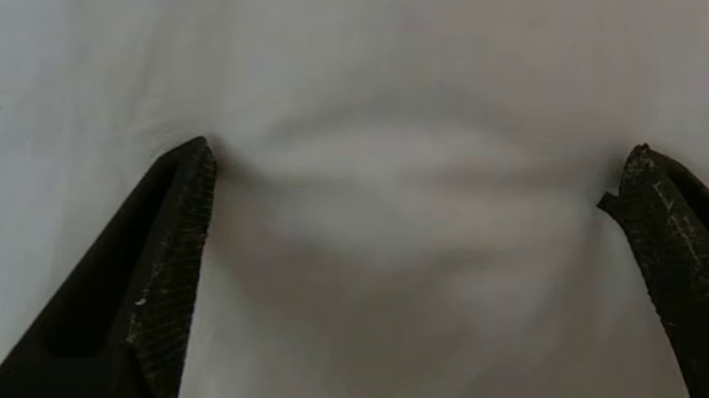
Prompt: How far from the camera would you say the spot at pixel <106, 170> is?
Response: ~13.3 cm

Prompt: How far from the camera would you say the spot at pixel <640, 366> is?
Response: ~13.5 cm

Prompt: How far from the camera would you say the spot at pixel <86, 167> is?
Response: ~13.4 cm

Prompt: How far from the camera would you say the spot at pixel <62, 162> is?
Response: ~13.4 cm

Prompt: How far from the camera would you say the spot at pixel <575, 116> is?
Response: ~12.3 cm

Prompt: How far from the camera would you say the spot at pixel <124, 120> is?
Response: ~13.1 cm

